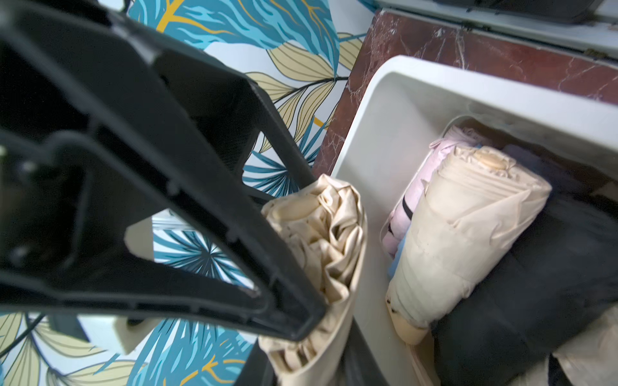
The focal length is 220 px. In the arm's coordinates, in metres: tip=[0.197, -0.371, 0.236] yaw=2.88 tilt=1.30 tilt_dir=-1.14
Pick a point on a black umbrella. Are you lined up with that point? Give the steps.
Black umbrella: at (535, 284)
Going straight down, the gripper lands at: (488, 302)
Gap right in the image ≈ 0.027 m
Gap up in the image ≈ 0.011 m
Image right, in the arm's axes = (cos(yaw), sin(yaw)) = (cos(2.88), sin(2.88)) = (-0.966, 0.259)
Image up, in the arm's axes = (-sin(yaw), cos(yaw)) = (-0.259, -0.966)
Move = gap right × image right + gap up × image up = 0.027 × (-0.966, 0.259) + 0.011 × (-0.259, -0.966) = (-0.029, -0.004) m
Target = tip + move = (0.197, -0.371) + (-0.029, -0.004) = (0.168, -0.375) m
Distance to move = √((-0.029)² + (-0.004)²) = 0.029 m
Lined up (within 0.02 m)? 0.029 ≥ 0.02, so no
